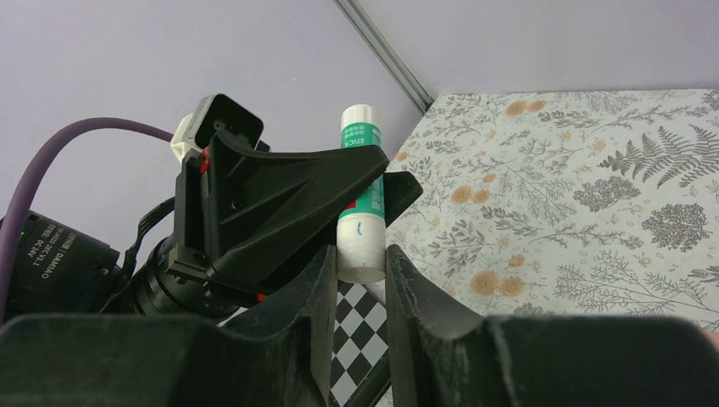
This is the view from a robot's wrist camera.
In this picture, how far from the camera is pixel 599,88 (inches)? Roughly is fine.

Around 23 in.

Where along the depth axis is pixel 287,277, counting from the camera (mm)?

171 mm, roughly.

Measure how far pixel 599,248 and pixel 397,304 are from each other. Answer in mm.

About 450 mm apart.

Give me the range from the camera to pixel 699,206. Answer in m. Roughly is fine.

0.40 m or so.

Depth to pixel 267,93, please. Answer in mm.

About 721 mm from the camera.

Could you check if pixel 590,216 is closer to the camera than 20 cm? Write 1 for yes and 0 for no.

0

